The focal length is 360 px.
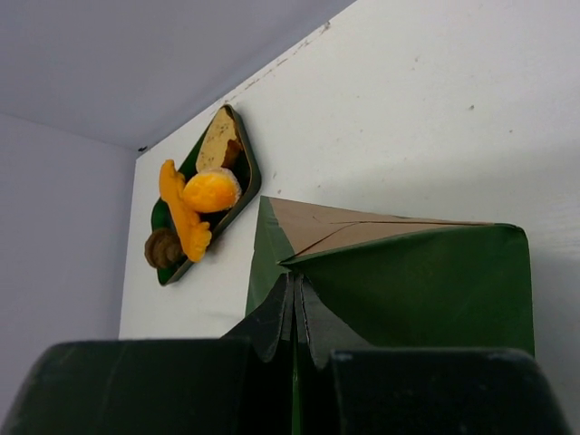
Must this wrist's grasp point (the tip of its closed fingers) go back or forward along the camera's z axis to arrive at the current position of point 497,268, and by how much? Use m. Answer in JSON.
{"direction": "forward", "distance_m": 0.044}

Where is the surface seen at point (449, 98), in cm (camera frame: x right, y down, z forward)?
(13.6, -11.1, 31.4)

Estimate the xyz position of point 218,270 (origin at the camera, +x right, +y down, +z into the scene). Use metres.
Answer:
(-0.121, 0.073, 0.549)

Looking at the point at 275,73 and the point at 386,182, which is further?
the point at 275,73

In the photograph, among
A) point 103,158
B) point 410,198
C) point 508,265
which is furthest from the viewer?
point 103,158

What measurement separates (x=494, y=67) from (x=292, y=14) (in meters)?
0.30

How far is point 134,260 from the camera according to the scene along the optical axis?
0.83 m

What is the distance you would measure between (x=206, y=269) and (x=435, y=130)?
15.99 inches

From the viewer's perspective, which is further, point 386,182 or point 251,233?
point 251,233

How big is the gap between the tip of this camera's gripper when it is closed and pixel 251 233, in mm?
357

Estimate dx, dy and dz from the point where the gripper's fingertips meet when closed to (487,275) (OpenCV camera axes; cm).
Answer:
(10.4, 1.0, 4.1)

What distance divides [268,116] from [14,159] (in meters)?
0.61

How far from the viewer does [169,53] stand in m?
0.56

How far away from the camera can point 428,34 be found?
13.37 inches

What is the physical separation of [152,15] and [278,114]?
0.722 ft

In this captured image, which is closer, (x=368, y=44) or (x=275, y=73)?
(x=368, y=44)

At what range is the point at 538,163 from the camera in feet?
0.84

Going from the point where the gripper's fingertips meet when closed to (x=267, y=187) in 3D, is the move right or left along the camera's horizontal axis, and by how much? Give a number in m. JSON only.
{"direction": "left", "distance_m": 0.039}

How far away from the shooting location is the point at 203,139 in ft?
1.96

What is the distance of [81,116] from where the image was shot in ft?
2.51

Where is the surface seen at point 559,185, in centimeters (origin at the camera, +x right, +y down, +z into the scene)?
(18.2, -2.6, 24.4)

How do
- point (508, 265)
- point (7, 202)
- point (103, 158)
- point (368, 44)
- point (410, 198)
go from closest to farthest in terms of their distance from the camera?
1. point (508, 265)
2. point (410, 198)
3. point (368, 44)
4. point (7, 202)
5. point (103, 158)

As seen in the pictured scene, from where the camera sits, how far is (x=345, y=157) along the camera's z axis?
1.289 feet

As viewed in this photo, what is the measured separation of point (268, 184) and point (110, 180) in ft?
1.91

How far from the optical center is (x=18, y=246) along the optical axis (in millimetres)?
742

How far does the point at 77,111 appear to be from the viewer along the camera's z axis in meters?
0.75

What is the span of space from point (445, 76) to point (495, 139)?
0.08 m
